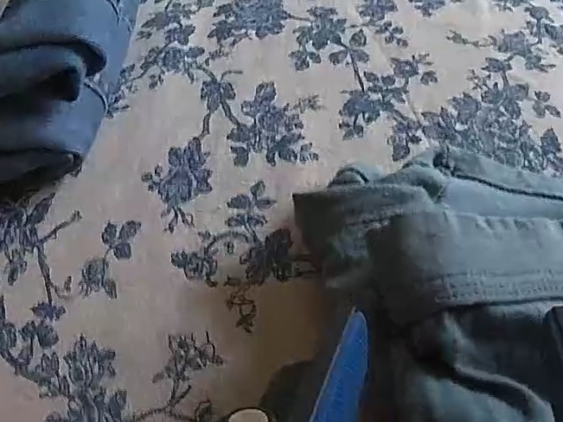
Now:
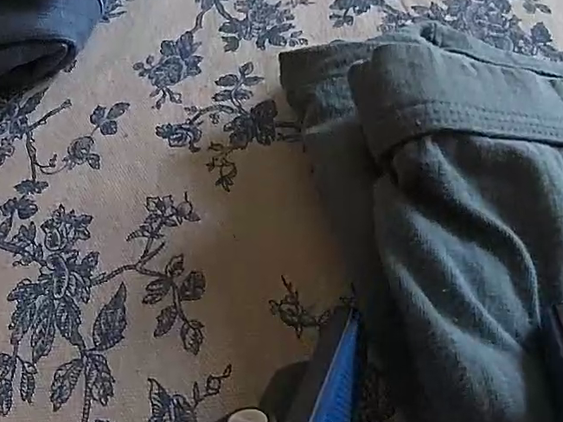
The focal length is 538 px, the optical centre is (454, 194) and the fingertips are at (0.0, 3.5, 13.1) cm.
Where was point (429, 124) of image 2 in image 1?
[447, 301]
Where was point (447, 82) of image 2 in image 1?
[463, 249]
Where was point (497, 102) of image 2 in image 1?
[511, 263]
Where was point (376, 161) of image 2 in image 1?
[395, 328]
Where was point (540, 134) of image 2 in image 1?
[551, 291]
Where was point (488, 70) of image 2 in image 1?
[502, 225]
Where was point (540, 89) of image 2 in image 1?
[552, 235]
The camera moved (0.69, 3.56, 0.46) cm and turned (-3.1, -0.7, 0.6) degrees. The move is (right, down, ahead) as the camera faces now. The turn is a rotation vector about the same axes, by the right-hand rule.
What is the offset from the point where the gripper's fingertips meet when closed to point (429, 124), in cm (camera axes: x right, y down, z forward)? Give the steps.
Same point in image 1: (447, 301)
Lens distortion: small
With the camera's turn undone = (447, 301) rotated by (3.1, 0.7, -0.6) degrees = (455, 271)
Shift in y = 271 − 124 = 147 px
Pixels from centre = 271 − 194 = 77 px
Depth = (focal length × move down − pixels from centre × move ahead) ÷ shift = (538 × 3.56 − 77 × 0.46) ÷ 147 = (1915.28 − 35.42) ÷ 147 = 1879.86 ÷ 147 = 12.8 cm
Right of the camera = (x − centre x) × depth ÷ focal length = (429 − 454) × 12.8 ÷ 538 = -0.6 cm
Down from the camera = (y − centre y) × depth ÷ focal length = (124 − 194) × 12.8 ÷ 538 = -1.7 cm
Offset = (right, down, depth) − fingertips = (-0.6, -1.7, 12.8) − (0.0, 3.5, 13.1) = (-0.6, -5.2, -0.3) cm
Between the fingers? no
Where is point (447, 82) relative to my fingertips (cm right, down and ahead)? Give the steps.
Same point in image 1: (463, 249)
Lens distortion: small
With the camera's turn undone = (463, 249) rotated by (3.1, 0.7, -0.6) degrees = (470, 220)
Shift in y = 220 − 82 = 138 px
Pixels from centre = 220 − 194 = 26 px
Depth = (focal length × move down − pixels from centre × move ahead) ÷ shift = (538 × 3.56 − 26 × 0.46) ÷ 138 = (1915.28 − 11.96) ÷ 138 = 1903.32 ÷ 138 = 13.8 cm
Right of the camera = (x − centre x) × depth ÷ focal length = (447 − 454) × 13.8 ÷ 538 = -0.2 cm
Down from the camera = (y − centre y) × depth ÷ focal length = (82 − 194) × 13.8 ÷ 538 = -2.9 cm
Offset = (right, down, depth) − fingertips = (-0.2, -2.9, 13.8) − (0.0, 3.5, 13.1) = (-0.2, -6.4, 0.7) cm
Between the fingers? no
